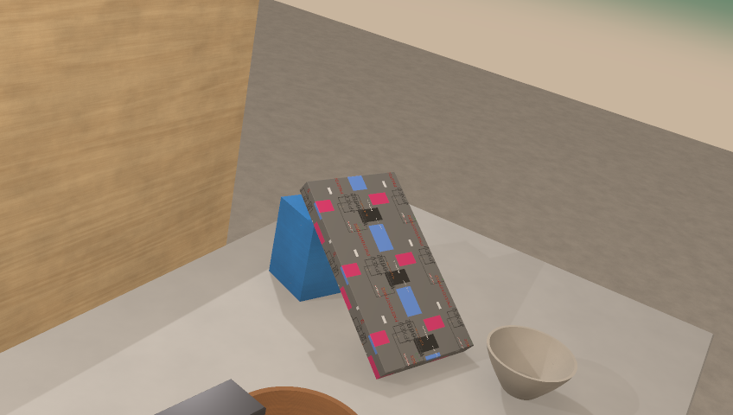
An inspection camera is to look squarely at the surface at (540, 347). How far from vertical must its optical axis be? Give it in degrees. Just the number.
61
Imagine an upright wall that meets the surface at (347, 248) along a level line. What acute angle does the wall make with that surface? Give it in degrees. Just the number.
56
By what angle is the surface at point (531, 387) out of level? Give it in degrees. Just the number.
61
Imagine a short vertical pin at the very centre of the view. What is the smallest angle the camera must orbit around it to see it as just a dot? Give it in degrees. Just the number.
65
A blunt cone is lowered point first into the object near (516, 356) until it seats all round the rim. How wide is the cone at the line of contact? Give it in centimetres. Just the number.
8.4
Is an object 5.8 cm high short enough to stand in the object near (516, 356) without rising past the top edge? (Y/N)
N
